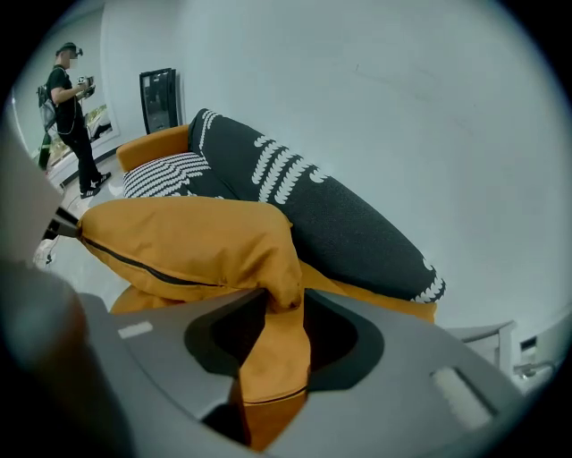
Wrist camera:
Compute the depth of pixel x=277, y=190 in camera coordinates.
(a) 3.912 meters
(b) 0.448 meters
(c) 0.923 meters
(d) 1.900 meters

(b)

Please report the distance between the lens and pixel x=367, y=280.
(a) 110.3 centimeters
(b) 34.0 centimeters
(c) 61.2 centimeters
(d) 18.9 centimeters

(b)

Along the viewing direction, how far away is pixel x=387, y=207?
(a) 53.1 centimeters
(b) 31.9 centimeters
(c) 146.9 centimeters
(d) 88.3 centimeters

(b)

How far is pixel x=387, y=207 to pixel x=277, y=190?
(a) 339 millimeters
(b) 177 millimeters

(a)

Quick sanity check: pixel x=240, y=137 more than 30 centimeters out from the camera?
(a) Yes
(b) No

(a)

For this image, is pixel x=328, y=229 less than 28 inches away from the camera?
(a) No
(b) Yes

(b)

